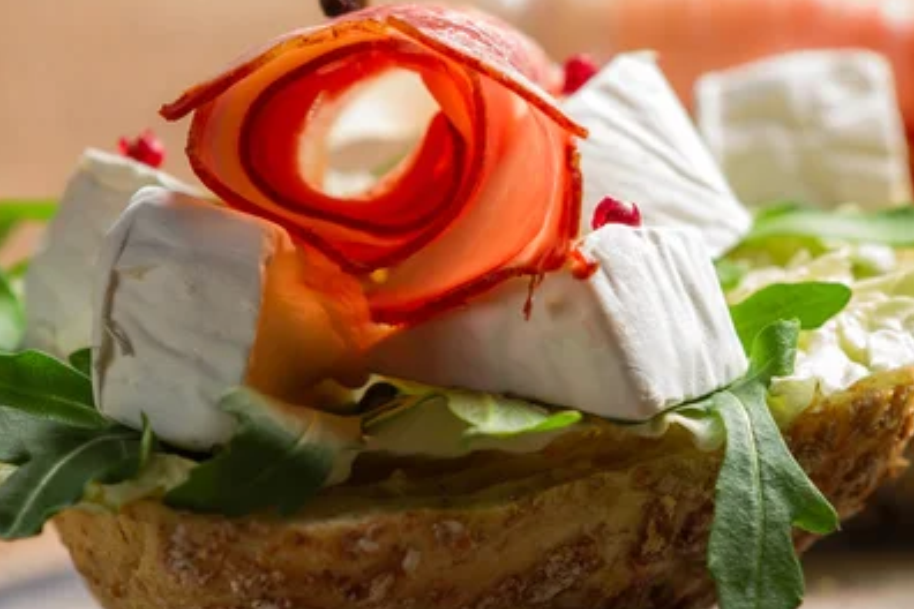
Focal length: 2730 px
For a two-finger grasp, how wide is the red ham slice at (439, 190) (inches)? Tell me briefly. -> The red ham slice at (439, 190) is roughly 1.5 inches across.
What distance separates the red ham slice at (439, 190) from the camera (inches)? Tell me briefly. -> From the lens, the red ham slice at (439, 190) is about 10.3 inches away.
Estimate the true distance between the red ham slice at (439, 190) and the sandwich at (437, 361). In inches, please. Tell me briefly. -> Going straight from the red ham slice at (439, 190) to the sandwich at (437, 361) covers 0.7 inches.
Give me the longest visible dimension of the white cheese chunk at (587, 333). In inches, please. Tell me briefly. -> The actual length of the white cheese chunk at (587, 333) is close to 1.3 inches.
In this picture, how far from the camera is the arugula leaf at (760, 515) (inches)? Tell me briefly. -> Looking through the camera, the arugula leaf at (760, 515) is about 10.0 inches away.
